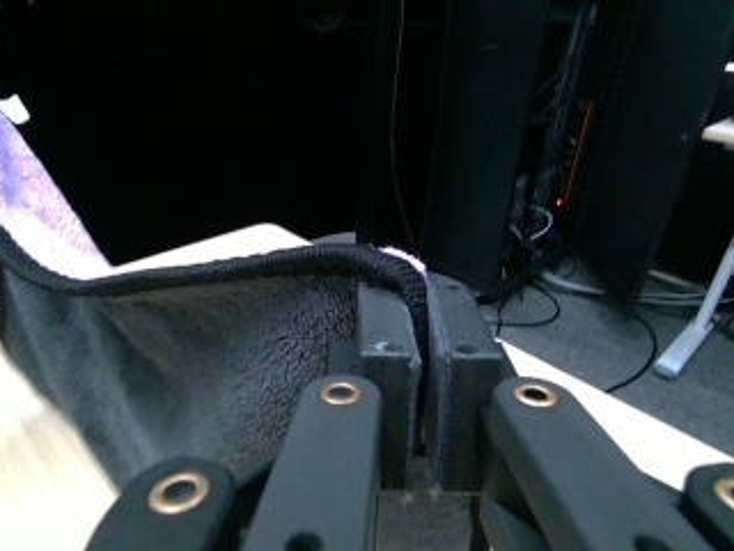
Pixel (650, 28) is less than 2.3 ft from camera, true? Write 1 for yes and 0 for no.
0

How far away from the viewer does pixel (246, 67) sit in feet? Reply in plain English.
Along the camera's viewing axis, pixel (246, 67) is 4.2 ft out.

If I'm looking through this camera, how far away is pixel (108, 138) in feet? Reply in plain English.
From where the picture was taken, pixel (108, 138) is about 3.7 ft away.

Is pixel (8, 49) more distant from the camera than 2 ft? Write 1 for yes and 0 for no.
1

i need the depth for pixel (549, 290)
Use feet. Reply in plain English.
Pixel (549, 290) has a depth from the camera of 7.2 ft.

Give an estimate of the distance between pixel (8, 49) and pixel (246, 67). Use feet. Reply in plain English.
The estimated distance from pixel (246, 67) to pixel (8, 49) is 1.7 ft.

